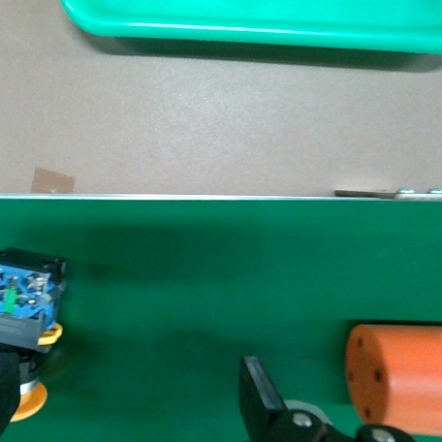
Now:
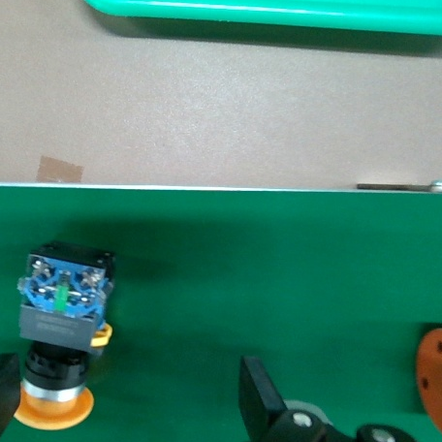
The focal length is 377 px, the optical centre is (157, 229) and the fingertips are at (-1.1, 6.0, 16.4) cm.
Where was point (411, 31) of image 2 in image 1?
[379, 49]
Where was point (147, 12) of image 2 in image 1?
[132, 32]
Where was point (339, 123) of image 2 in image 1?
[316, 133]
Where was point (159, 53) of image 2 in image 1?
[145, 70]
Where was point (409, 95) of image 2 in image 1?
[381, 106]
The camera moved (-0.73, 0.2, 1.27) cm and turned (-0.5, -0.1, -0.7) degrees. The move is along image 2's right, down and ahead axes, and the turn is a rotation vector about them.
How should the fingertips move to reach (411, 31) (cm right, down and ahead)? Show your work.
Same point in image 1: (379, 49)
Lens distortion: small
Corrected for the turn = (379, 49) rotated by (0.5, 0.1, 0.7) degrees = (383, 48)
Shift in x = 383 - 411 = -28 px
Pixels from centre = 383 - 157 = 226 px
Depth = (focal length × move right - pixels from centre × move ahead) / shift = (377 × (-0.73) - 226 × 1.27) / (-28) = (-275.21 - 287.02) / (-28) = -562.23 / (-28) = 20.1 cm
Right of the camera ≈ 13.7 cm
Down from the camera ≈ -10.7 cm
Offset = (right, down, depth) - fingertips = (13.7, -10.7, 20.1) - (-1.1, 6.0, 16.4) = (14.8, -16.7, 3.7) cm
Is that point where the fingertips would close? no
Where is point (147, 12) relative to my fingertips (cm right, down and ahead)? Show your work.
Same point in image 1: (132, 32)
Lens distortion: small
Corrected for the turn = (132, 32) rotated by (0.5, 0.1, 0.7) degrees = (135, 28)
Shift in y = 28 - 12 = 16 px
Pixels from centre = 28 - 229 = -201 px
Depth = (focal length × move down - pixels from centre × move ahead) / shift = (377 × 0.2 - (-201) × 1.27) / 16 = (75.4 - (-255.27)) / 16 = 330.67 / 16 = 20.7 cm
Right of the camera ≈ -0.5 cm
Down from the camera ≈ -12.1 cm
Offset = (right, down, depth) - fingertips = (-0.5, -12.1, 20.7) - (-1.1, 6.0, 16.4) = (0.6, -18.1, 4.3) cm
Is that point where the fingertips would close? no
